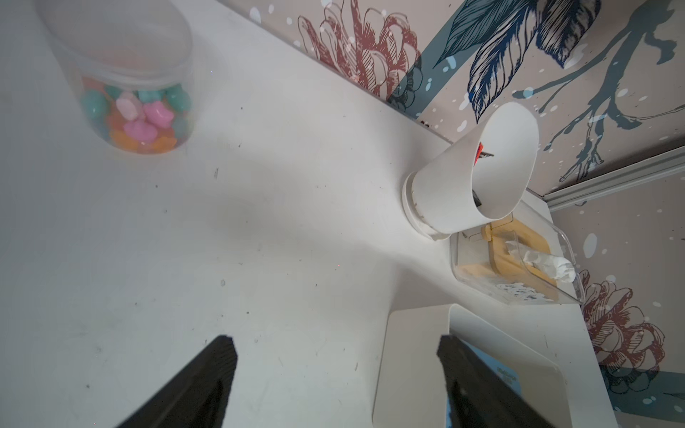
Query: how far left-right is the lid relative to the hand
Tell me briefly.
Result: Estimate: 14.7 cm left.
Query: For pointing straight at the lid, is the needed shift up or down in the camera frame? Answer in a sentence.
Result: The answer is up.
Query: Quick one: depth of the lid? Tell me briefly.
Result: 16.7 cm, roughly.
